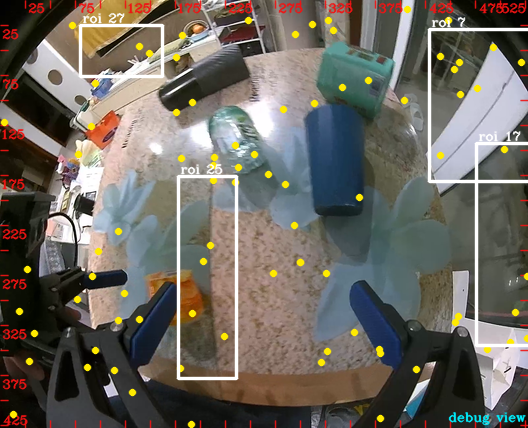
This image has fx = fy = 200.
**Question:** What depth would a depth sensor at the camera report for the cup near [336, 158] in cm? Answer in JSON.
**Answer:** {"estimate_cm": 18.3}

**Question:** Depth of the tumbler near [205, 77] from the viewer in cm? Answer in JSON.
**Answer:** {"estimate_cm": 27.4}

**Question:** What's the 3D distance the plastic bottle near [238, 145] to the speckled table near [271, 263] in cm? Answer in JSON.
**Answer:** {"estimate_cm": 14.0}

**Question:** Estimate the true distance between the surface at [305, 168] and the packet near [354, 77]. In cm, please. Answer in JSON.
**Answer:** {"estimate_cm": 14.3}

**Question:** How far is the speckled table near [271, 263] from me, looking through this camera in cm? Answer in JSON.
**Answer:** {"estimate_cm": 23.2}

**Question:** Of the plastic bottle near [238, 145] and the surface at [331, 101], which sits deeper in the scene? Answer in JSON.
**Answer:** {"estimate": "surface at [331, 101]"}

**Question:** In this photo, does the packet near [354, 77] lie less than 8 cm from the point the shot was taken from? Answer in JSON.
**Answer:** {"estimate": false}

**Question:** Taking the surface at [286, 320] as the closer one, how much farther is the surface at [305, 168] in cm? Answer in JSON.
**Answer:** {"estimate_cm": 3.9}

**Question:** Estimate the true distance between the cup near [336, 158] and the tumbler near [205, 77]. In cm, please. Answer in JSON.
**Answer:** {"estimate_cm": 27.7}

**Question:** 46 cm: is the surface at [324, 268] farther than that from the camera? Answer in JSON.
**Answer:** {"estimate": false}

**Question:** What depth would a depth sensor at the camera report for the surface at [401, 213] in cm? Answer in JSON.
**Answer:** {"estimate_cm": 21.2}

